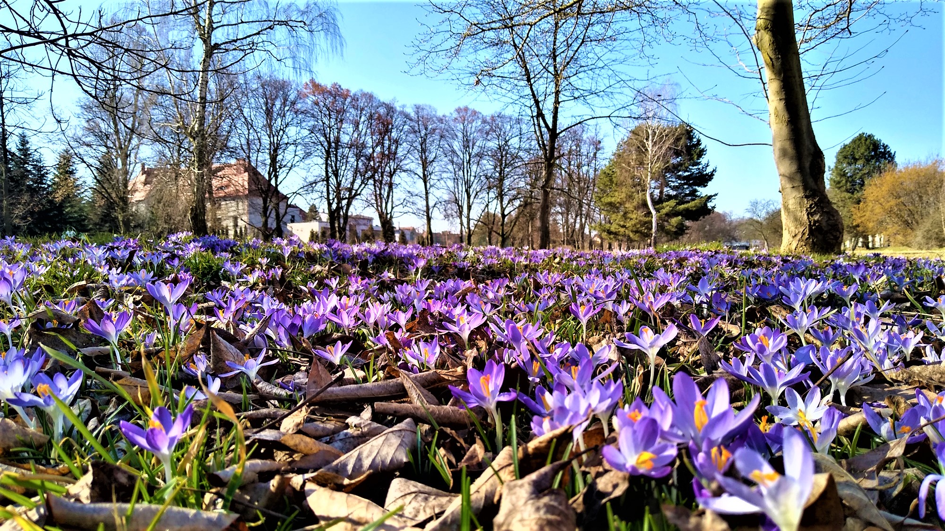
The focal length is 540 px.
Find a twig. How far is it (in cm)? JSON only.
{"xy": [302, 402], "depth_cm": 39.8}
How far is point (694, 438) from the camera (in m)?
0.37
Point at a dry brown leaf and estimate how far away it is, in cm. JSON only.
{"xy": [380, 388], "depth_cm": 42.1}
